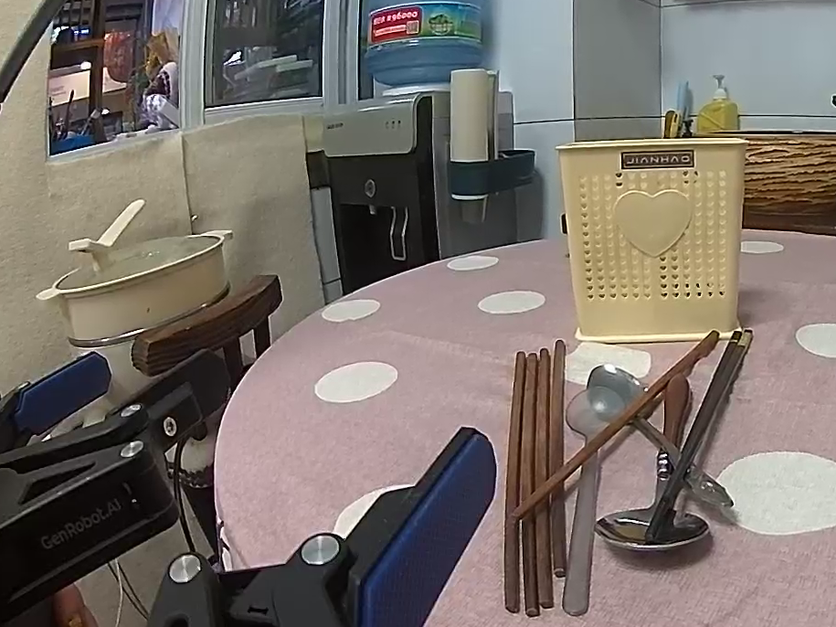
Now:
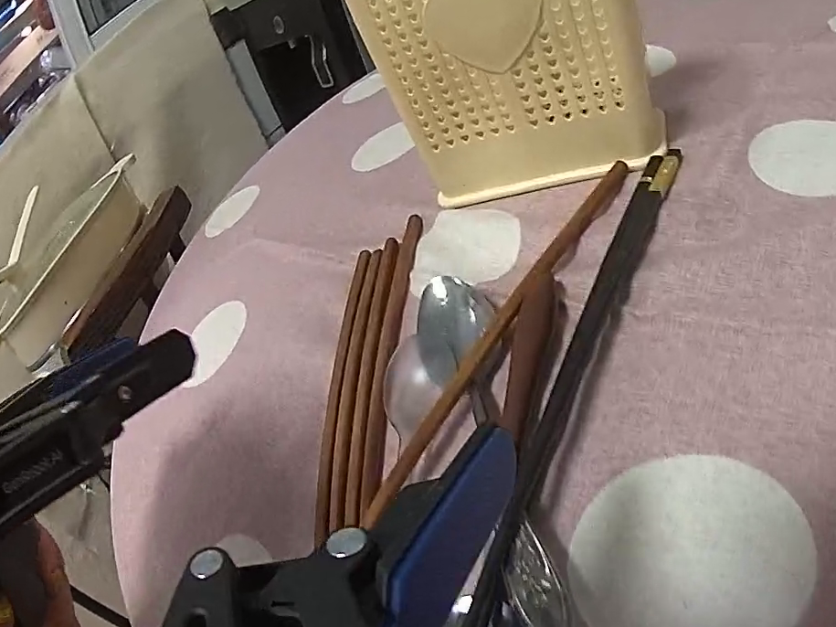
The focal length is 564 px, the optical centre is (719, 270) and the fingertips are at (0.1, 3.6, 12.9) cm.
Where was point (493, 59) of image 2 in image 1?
[651, 247]
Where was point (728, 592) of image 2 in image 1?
[813, 503]
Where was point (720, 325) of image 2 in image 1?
[790, 405]
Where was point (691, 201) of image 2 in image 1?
[763, 356]
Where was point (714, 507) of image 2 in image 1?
[799, 471]
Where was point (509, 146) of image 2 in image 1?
[642, 308]
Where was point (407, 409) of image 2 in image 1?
[588, 426]
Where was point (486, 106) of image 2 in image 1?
[635, 277]
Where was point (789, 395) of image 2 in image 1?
[834, 433]
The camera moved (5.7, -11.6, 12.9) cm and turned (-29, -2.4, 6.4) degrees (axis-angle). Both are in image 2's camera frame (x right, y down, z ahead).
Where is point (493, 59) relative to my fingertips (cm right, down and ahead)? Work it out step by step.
In image 1: (651, 247)
Lens distortion: too large to triangulate
Depth ~ 23.3 cm
Right of the camera ~ -10.5 cm
Down from the camera ~ -9.8 cm
From the fingertips = (right, down, depth) - fingertips = (-10.5, -9.8, 23.3) - (0.1, 3.6, 12.9) = (-10.6, -13.4, 10.4) cm
Between the fingers? no
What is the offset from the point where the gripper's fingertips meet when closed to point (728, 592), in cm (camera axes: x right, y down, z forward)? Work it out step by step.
In image 1: (813, 503)
Lens distortion: large, but it has little effect on this depth
Corrected for the turn = (813, 503) rotated by (29, 2.4, -6.4) degrees = (839, 194)
Shift in y = 194 - 592 = -398 px
Pixels from centre = 194 - 270 = -76 px
Depth = (focal length * move down - pixels from centre * move ahead) / shift = (564 * (-11.6) - (-76) * 12.9) / (-398) = (-6542.4 - (-980.4)) / (-398) = -5562 / (-398) = 14.0 cm
Right of the camera ~ 0.2 cm
Down from the camera ~ 9.1 cm
From the fingertips = (right, down, depth) - fingertips = (0.2, 9.1, 14.0) - (0.1, 3.6, 12.9) = (0.1, 5.5, 1.1) cm
Between the fingers? no
